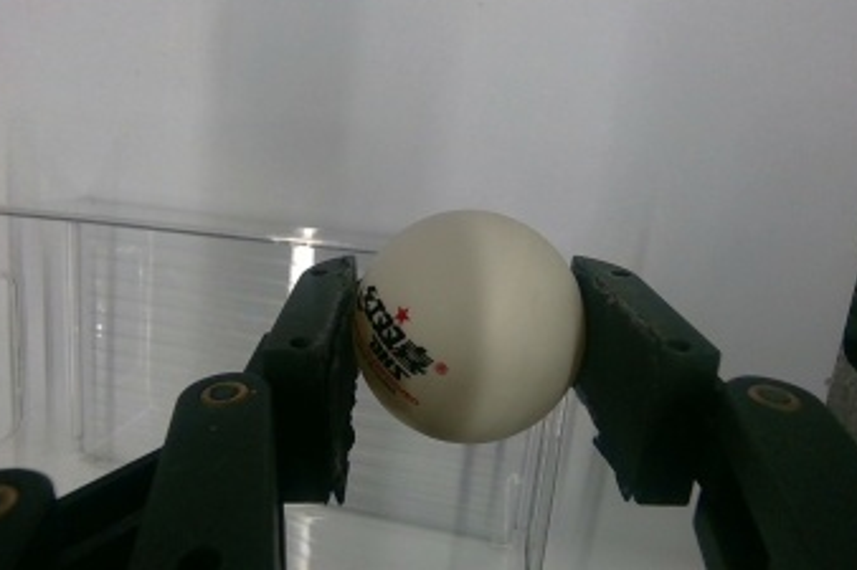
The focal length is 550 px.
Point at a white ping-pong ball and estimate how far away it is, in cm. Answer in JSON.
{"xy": [467, 323], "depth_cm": 7.1}
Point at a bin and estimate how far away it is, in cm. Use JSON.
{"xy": [6, 330], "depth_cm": 30.9}
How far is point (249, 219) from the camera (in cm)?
27.1
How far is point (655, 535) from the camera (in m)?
0.27
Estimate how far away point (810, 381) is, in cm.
24.0
